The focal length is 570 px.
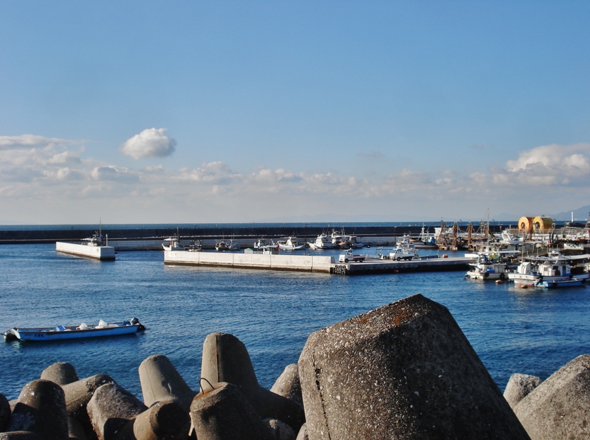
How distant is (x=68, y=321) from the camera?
1593 inches

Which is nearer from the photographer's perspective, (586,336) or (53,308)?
(586,336)

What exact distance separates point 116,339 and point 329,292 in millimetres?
24659

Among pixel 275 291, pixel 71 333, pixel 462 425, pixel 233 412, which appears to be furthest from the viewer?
pixel 275 291

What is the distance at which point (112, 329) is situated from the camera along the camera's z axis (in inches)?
1350

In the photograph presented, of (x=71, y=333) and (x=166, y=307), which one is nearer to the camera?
(x=71, y=333)

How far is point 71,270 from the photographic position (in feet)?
255

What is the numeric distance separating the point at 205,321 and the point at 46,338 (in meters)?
10.2

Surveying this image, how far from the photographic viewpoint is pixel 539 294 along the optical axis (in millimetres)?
52531

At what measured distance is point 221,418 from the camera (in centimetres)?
631

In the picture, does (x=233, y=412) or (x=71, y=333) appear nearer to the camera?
(x=233, y=412)

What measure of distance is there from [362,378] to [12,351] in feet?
108

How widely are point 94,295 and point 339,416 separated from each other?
5387 centimetres

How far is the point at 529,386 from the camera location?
26.3 ft

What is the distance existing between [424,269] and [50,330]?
51.6 meters

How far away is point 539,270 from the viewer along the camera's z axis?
57406 millimetres

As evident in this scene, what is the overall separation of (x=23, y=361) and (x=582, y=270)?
56405mm

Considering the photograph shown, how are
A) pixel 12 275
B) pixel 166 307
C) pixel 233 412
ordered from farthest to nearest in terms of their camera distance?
1. pixel 12 275
2. pixel 166 307
3. pixel 233 412

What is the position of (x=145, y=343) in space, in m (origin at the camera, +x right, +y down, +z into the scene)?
(-8.52, 7.04, 32.28)

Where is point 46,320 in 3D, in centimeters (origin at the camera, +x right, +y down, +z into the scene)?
(-1790, 724, 4078)

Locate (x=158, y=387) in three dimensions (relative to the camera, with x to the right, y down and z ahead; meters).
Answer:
(-2.37, 2.91, 9.82)

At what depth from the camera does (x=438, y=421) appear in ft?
11.0

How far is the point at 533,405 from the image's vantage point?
208 inches
